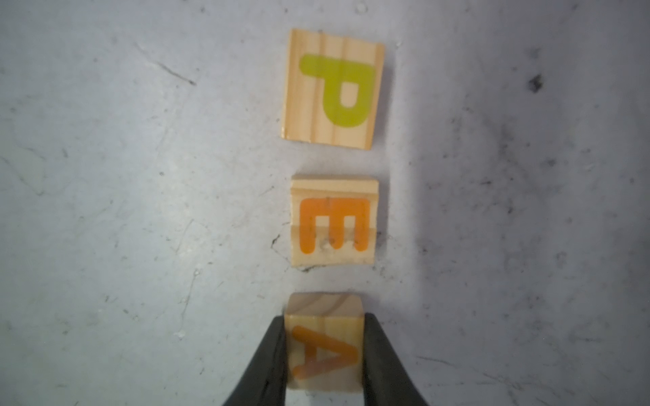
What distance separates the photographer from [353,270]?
0.098 meters

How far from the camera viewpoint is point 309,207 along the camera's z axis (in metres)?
0.076

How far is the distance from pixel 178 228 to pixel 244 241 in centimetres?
2.5

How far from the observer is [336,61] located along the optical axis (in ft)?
0.225

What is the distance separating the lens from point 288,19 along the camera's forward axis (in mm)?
79

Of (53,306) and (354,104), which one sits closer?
(354,104)

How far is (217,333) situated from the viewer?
0.099 meters

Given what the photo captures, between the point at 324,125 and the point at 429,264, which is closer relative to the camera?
the point at 324,125

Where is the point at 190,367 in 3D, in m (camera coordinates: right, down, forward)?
(-0.058, 0.070, 0.101)

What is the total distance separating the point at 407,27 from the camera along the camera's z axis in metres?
0.082

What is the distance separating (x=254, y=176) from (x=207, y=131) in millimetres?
23

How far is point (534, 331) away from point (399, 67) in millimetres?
132

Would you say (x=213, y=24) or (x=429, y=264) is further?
(x=429, y=264)

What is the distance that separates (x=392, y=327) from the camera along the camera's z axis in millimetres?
104

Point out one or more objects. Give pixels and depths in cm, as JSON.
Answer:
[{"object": "orange-A cube", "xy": [324, 347], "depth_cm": 8.4}, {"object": "orange-red-E cube", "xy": [334, 225], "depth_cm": 7.8}]

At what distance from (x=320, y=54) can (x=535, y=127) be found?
91mm

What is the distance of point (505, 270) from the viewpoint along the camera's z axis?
0.103m

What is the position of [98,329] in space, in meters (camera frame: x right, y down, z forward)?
(-0.092, 0.051, 0.094)
